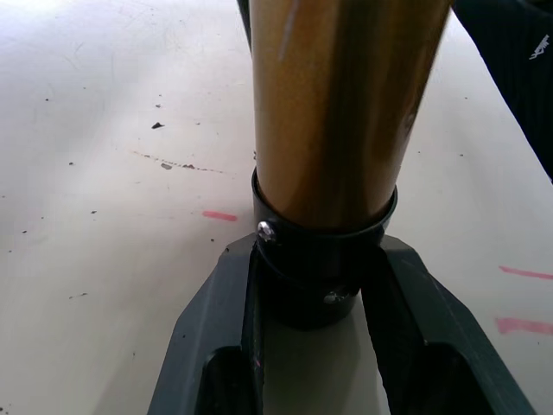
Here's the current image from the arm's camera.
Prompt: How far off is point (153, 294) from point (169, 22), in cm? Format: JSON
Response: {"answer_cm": 18.4}

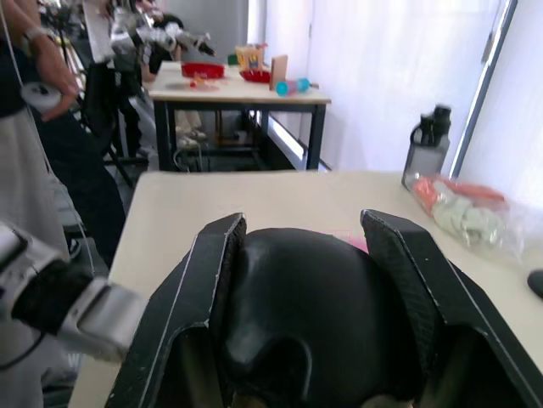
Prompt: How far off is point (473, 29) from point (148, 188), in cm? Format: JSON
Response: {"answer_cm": 94.7}

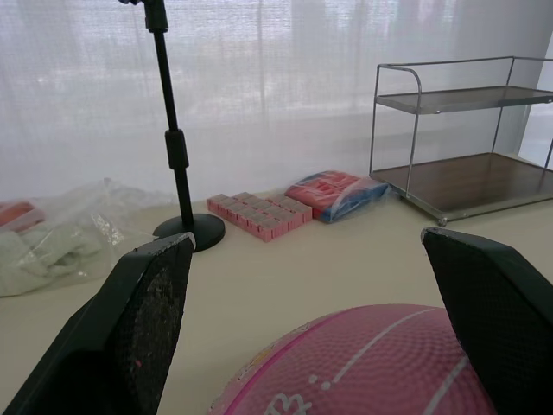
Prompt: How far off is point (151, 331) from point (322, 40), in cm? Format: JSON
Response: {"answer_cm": 62.6}

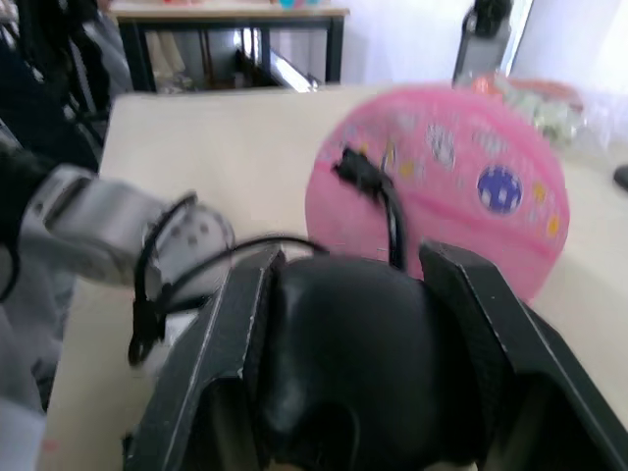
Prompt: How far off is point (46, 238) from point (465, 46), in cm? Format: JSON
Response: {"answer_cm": 74.6}

